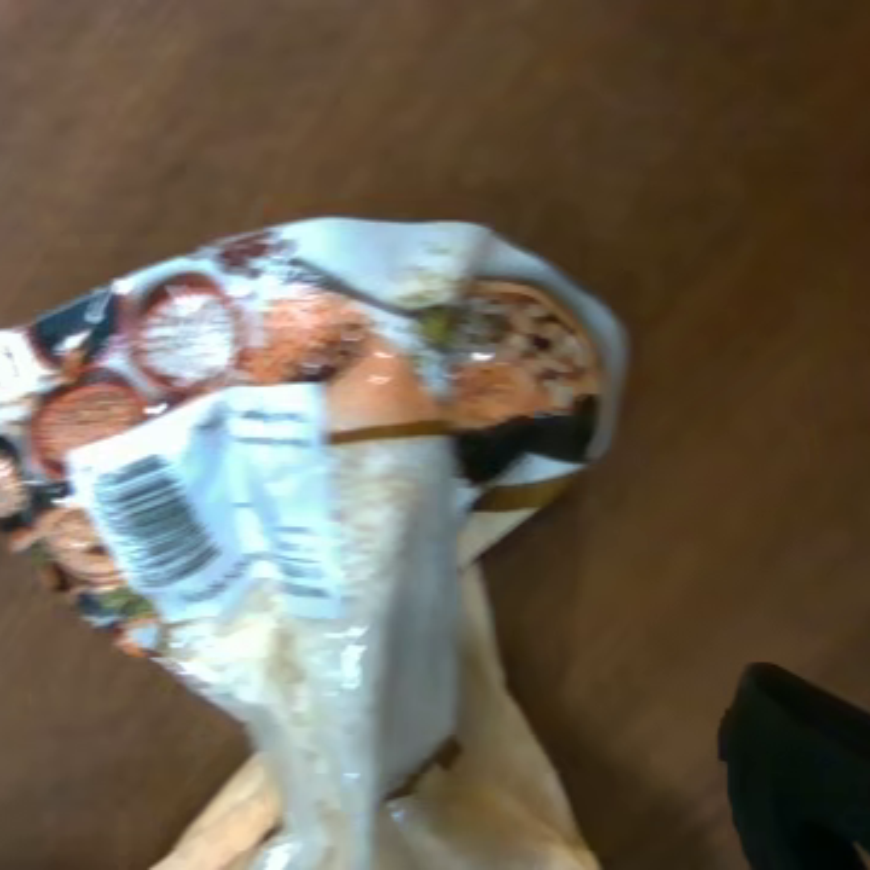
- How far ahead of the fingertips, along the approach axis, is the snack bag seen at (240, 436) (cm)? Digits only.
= 4.6
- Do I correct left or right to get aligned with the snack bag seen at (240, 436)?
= left
